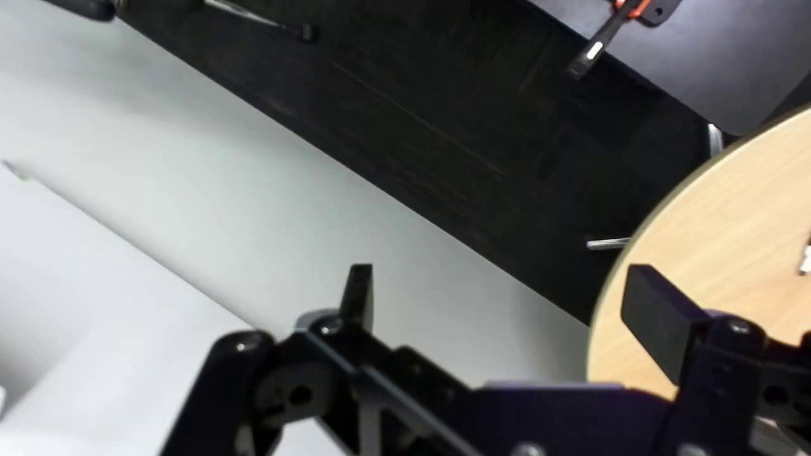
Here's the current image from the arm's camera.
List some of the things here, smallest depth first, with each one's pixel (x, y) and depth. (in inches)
1. black handled tool: [585, 59], 19.6 in
2. round wooden board: [733, 237], 21.9 in
3. silver metal rod: [715, 140], 43.9 in
4. silver metal rod: [615, 243], 48.7 in

